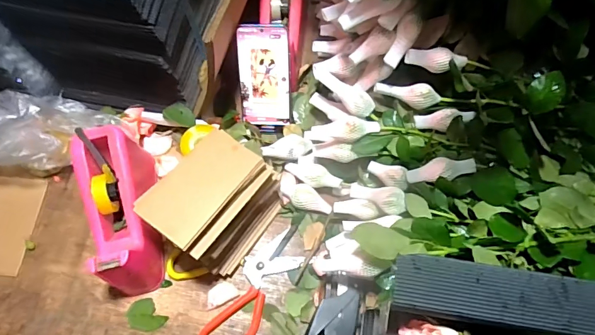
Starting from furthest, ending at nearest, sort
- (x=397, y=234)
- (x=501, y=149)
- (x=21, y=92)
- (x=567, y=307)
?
(x=21, y=92)
(x=501, y=149)
(x=397, y=234)
(x=567, y=307)

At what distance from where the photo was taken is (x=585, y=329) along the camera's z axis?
36.1cm

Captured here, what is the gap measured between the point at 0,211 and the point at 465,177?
0.654 metres

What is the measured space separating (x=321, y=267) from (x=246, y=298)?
106 millimetres

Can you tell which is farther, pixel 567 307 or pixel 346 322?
pixel 346 322

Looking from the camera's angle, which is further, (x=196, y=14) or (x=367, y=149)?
(x=196, y=14)

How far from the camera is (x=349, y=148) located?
545 millimetres

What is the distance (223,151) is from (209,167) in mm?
26

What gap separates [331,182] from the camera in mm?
579

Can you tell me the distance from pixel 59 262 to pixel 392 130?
48.2cm

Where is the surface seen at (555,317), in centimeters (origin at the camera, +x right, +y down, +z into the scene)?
(22.6, 13.1, 36.2)

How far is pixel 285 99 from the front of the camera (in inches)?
24.03

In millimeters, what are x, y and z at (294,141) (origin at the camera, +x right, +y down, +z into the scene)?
(-4, -38, 601)

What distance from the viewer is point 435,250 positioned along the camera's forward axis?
46.8 centimetres

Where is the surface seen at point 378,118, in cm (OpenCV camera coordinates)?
(10.9, -6.6, 55.7)

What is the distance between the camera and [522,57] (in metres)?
0.542

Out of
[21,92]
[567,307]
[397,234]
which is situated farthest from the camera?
[21,92]

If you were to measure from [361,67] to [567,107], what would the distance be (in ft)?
0.870

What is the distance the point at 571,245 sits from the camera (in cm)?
45.2

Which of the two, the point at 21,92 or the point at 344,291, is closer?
the point at 344,291

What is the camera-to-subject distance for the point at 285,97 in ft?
1.998

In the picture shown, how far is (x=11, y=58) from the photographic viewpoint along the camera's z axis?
566 mm

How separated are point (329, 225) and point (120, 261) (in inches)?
10.62
